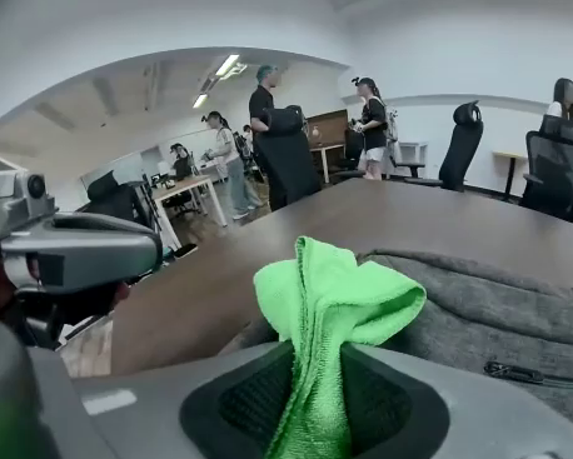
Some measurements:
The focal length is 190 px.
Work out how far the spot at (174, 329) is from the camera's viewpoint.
Its depth is about 220 mm.
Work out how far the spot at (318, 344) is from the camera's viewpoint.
Its depth is about 80 mm.
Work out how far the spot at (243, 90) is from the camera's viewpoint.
Its depth is about 4657 mm.
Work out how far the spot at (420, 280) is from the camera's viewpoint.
Its depth is about 126 mm.
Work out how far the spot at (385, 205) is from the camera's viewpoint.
Its depth is about 413 mm.
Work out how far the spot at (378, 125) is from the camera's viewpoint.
Its depth is about 1869 mm.
